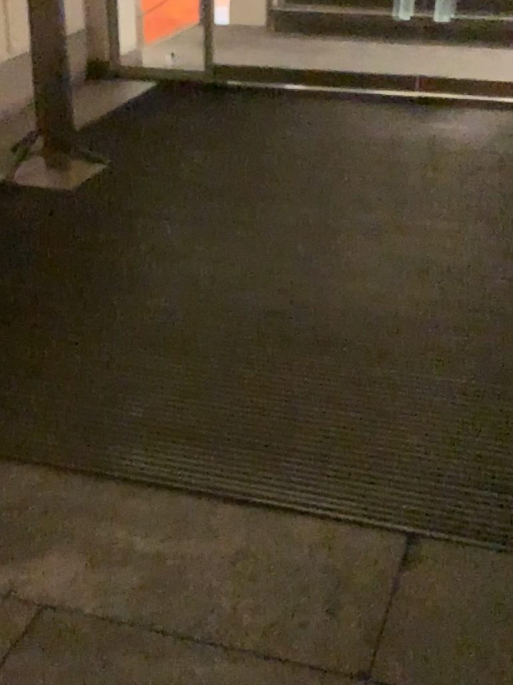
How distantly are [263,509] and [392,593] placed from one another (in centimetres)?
40

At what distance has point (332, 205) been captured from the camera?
4.48m

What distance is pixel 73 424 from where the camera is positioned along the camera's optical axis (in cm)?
283

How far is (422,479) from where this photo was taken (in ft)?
8.58

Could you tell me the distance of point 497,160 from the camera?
5052mm

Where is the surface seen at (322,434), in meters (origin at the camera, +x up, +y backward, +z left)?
(-0.24, -2.81, -0.17)

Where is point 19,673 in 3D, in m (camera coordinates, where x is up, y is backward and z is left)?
(-0.62, -1.98, 0.45)

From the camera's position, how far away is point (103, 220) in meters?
4.29

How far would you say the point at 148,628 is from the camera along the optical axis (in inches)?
82.8

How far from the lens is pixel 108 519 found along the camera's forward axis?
244 centimetres

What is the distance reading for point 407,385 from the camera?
3064 millimetres

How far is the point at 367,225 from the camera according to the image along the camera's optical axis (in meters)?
4.26

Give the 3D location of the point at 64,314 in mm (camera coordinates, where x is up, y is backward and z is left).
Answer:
(90, -3485, 632)
